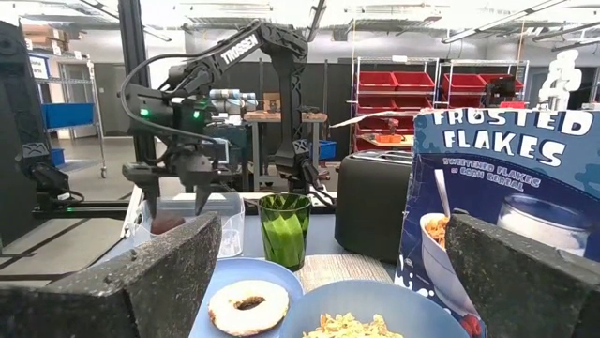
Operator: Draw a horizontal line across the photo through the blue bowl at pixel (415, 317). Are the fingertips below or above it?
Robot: above
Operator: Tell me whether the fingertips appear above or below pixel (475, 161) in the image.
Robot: below
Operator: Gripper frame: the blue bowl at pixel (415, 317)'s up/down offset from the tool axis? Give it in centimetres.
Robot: 20.9 cm down
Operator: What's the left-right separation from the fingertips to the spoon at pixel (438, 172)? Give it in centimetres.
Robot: 13.9 cm to the right
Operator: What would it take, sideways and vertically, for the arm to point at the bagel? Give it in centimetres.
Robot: 7.7 cm to the left, 23.6 cm down
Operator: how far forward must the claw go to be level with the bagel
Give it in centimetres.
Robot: 20.1 cm
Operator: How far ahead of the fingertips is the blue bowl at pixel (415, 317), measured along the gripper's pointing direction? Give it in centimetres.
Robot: 15.5 cm
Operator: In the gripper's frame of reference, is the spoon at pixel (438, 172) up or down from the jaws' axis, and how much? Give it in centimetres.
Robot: 6.2 cm down
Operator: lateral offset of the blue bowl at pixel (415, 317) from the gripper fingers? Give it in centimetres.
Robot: 11.4 cm to the right
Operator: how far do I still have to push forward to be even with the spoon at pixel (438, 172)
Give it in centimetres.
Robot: 21.4 cm
